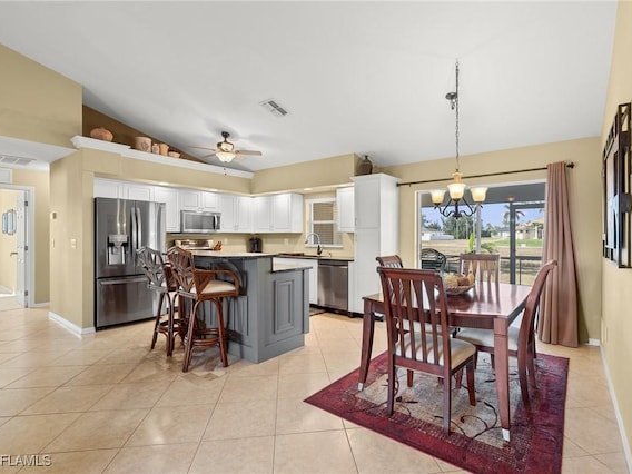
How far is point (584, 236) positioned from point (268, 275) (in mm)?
3618

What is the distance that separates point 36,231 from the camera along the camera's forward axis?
235 inches

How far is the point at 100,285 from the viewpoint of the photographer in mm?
4527

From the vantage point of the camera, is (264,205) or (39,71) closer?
(39,71)

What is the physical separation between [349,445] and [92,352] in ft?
10.3

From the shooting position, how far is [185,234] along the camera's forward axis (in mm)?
6135

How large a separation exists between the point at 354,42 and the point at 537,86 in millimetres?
1807

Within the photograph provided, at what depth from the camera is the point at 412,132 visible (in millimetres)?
4297

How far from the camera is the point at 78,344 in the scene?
3.98 m

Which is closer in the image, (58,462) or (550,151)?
(58,462)

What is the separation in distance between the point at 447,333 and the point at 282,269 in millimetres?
1942

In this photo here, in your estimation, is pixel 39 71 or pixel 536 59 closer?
pixel 536 59

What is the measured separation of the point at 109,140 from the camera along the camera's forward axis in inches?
179

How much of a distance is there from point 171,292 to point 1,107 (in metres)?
2.76

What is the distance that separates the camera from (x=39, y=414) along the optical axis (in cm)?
243

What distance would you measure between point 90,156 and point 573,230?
19.8 feet

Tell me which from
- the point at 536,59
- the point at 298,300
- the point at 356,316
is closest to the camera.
the point at 536,59

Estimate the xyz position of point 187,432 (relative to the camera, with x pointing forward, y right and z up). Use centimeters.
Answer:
(217, -83, -126)

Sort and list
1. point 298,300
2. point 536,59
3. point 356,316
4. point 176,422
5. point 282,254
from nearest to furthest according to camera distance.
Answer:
point 176,422 < point 536,59 < point 298,300 < point 356,316 < point 282,254

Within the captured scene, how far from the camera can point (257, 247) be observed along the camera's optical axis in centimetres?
699

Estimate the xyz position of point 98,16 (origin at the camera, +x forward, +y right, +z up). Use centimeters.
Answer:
(321, -205, 209)

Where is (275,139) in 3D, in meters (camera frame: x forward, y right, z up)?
(5.17, -0.62, 1.52)

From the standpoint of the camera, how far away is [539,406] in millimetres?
2370
